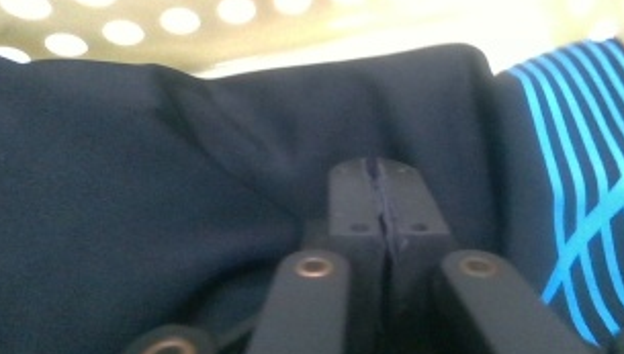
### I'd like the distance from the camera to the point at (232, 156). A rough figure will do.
I'd estimate 120 millimeters.

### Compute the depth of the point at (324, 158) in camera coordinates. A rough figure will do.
The depth is 114 millimeters.

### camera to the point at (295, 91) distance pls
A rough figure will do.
Roughly 121 millimeters from the viewpoint.

